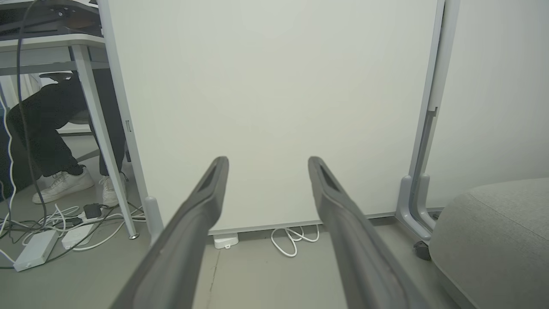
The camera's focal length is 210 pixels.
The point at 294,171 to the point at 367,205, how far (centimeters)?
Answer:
around 34.6 cm
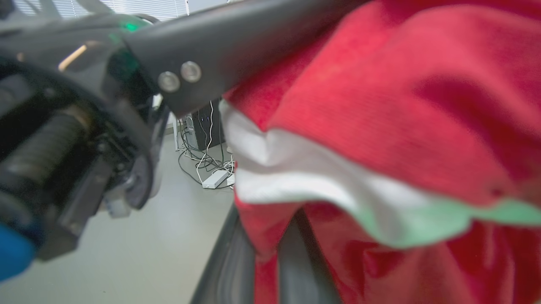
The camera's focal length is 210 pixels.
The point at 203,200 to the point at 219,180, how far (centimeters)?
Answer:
around 21.1 cm
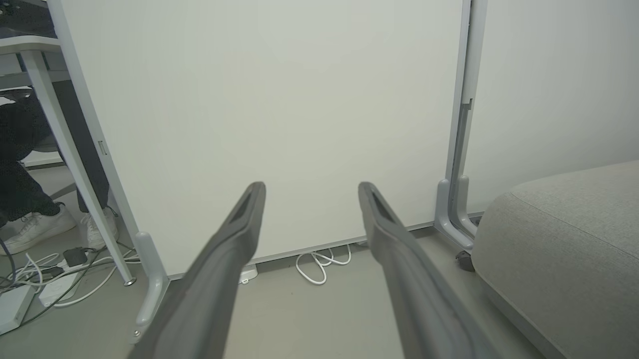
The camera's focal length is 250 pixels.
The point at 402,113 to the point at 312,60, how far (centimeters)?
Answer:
around 30.4 cm
